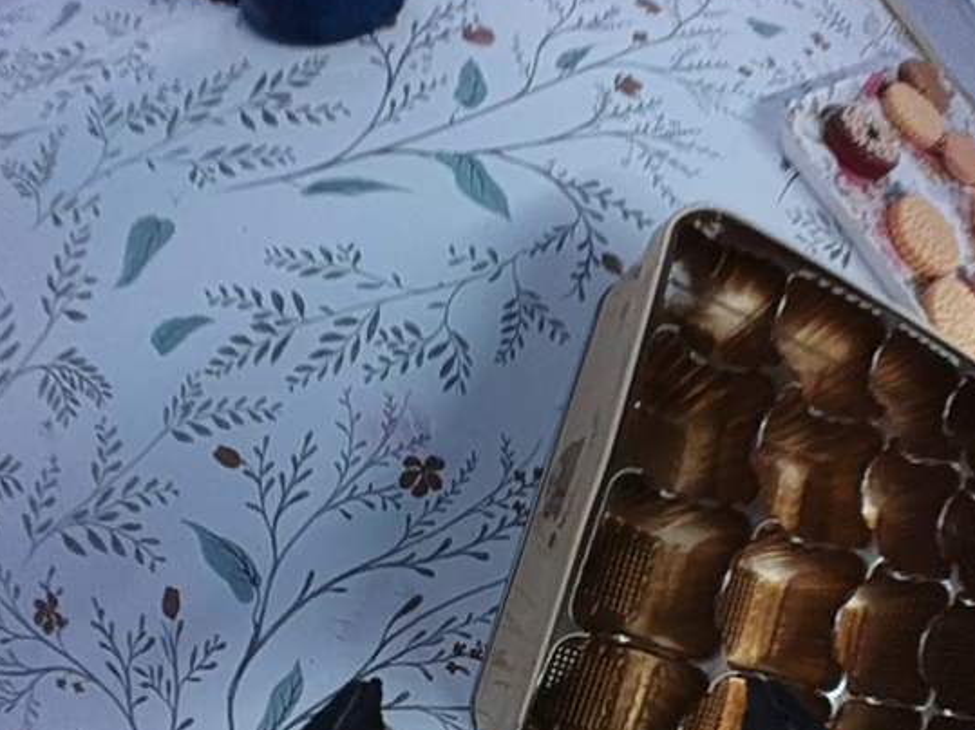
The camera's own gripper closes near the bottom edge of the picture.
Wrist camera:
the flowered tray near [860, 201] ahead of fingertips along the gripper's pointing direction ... 243 mm
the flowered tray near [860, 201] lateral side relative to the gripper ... Right
